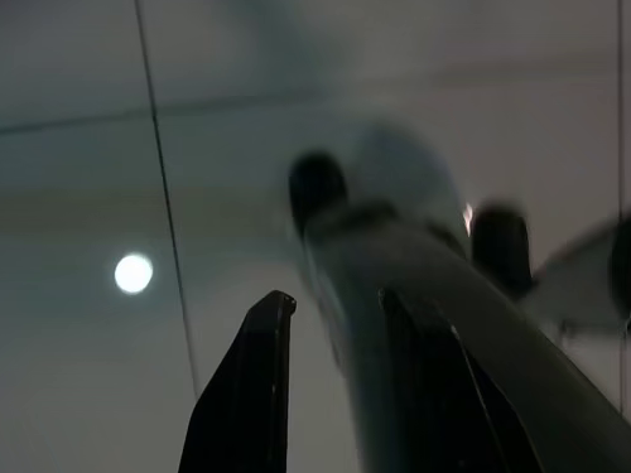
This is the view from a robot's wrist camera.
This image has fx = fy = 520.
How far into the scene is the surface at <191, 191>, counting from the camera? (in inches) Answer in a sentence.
The surface at <191, 191> is at a depth of 23.3 in.
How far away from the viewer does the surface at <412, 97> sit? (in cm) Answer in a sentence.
The distance between the lens and the surface at <412, 97> is 60.8 cm.
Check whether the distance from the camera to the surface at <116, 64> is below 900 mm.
yep
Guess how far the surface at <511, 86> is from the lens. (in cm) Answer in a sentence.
From the lens, the surface at <511, 86> is about 62.5 cm away.
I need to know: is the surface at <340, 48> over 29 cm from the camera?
yep
